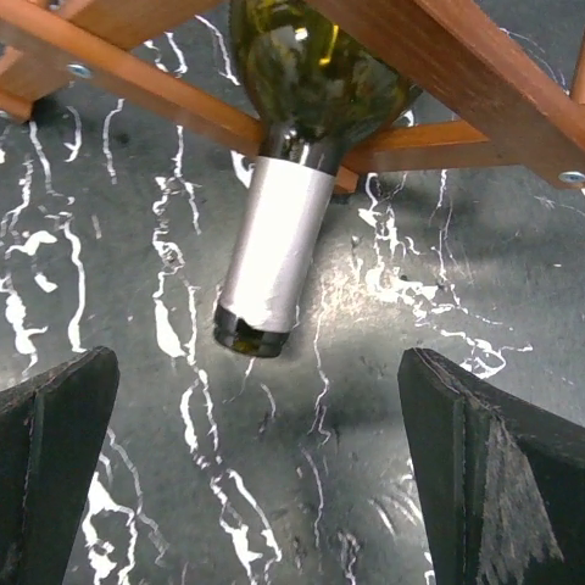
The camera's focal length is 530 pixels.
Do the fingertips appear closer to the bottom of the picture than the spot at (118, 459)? No.
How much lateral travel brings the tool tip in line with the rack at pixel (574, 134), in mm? Seen from the wrist camera, the rack is offset from the fingertips by 79 mm to the right.
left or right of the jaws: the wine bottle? Horizontally, the wine bottle is offset from the gripper to the right.
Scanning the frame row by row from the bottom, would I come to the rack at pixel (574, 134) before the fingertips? No.
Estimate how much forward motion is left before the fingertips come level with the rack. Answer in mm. Along where the gripper points, the separation between its tips and the rack is 30 mm.
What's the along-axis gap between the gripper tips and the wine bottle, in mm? The wine bottle lies ahead of the gripper tips, along the gripper axis, by 73 mm.
